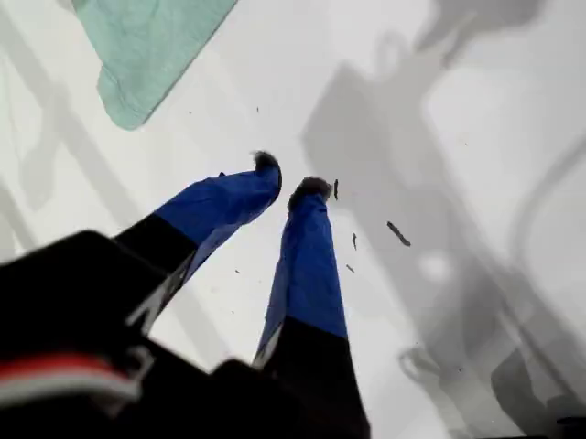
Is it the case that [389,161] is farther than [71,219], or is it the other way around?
[71,219]

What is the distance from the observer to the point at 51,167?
38.2 centimetres

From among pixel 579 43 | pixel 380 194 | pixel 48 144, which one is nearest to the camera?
pixel 579 43

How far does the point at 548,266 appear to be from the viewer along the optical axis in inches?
7.74

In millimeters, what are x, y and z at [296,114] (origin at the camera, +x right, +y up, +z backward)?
(3, 56, -238)

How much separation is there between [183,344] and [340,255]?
17.1cm

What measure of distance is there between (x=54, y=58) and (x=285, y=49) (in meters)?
0.205

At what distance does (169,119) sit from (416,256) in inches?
6.90

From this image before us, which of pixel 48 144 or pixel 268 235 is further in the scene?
pixel 48 144

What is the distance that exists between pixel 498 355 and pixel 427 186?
9.0cm

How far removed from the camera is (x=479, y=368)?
22.8 centimetres

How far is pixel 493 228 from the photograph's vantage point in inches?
8.01

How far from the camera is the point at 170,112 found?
28.7 centimetres

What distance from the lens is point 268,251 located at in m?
0.279

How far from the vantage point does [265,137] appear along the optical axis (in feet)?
0.830

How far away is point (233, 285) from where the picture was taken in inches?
12.04

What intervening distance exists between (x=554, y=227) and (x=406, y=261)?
0.068 metres

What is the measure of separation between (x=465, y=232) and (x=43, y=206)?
1.189 feet

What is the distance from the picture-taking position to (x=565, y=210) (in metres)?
0.186

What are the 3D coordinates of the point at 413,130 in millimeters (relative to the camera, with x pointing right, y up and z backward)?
(57, 42, -208)

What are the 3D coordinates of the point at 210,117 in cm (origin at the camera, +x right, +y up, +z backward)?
(-4.8, 6.2, -27.0)

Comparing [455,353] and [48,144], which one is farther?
[48,144]

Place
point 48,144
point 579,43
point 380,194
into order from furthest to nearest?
point 48,144
point 380,194
point 579,43
